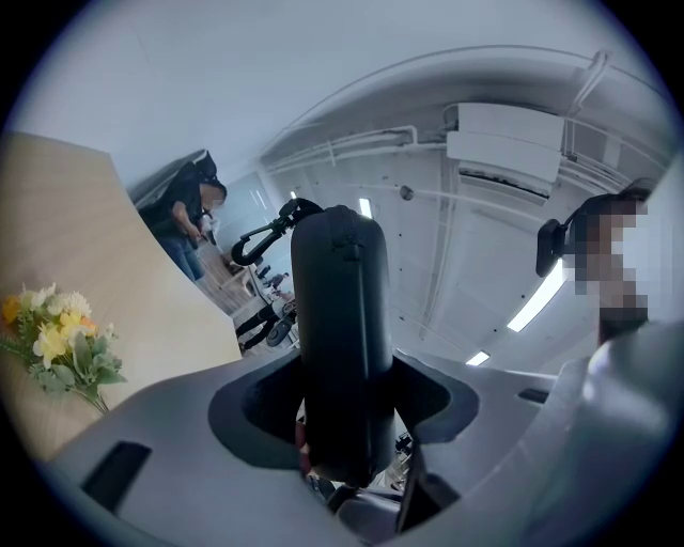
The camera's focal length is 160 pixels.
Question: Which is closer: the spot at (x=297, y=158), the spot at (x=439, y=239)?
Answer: the spot at (x=439, y=239)

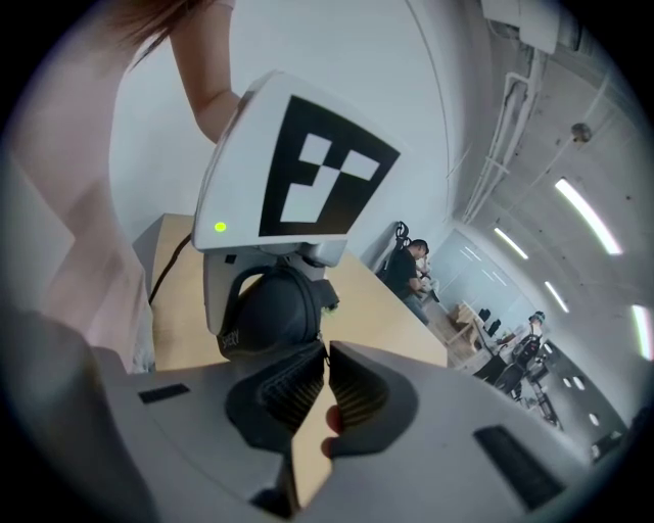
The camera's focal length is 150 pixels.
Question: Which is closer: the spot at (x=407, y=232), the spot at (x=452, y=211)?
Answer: the spot at (x=407, y=232)

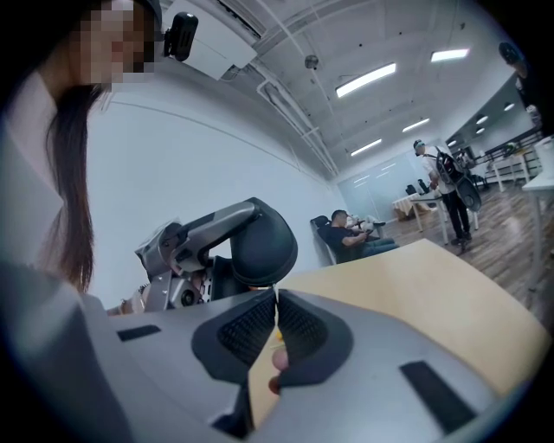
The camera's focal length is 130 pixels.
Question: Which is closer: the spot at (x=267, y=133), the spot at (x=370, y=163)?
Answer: the spot at (x=267, y=133)

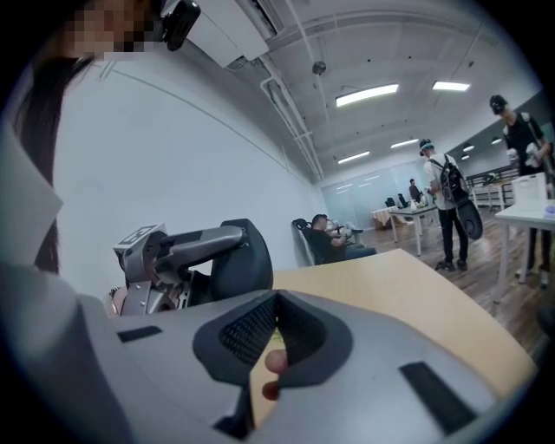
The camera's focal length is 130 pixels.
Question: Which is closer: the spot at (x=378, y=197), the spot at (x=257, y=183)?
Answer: the spot at (x=257, y=183)

